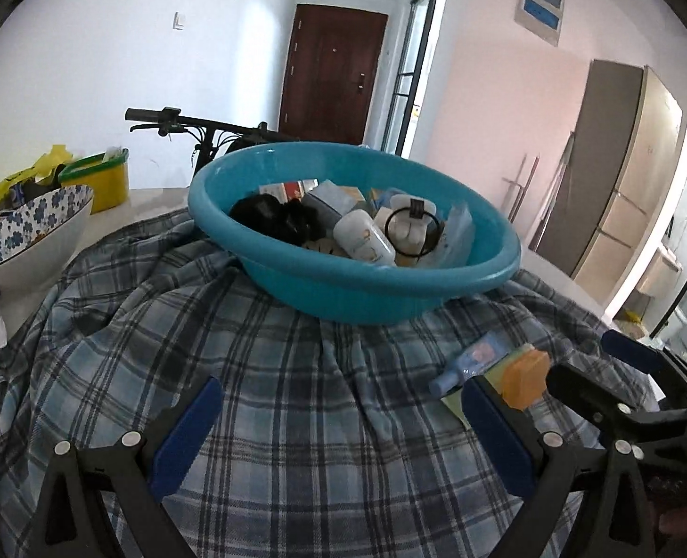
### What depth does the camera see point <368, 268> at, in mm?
161 millimetres.

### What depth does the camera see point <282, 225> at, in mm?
258 millimetres.

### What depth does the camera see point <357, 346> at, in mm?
225 millimetres.

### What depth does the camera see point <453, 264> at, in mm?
289 millimetres.

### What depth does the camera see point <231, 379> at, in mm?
189 millimetres.

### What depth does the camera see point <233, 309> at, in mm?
241 millimetres.

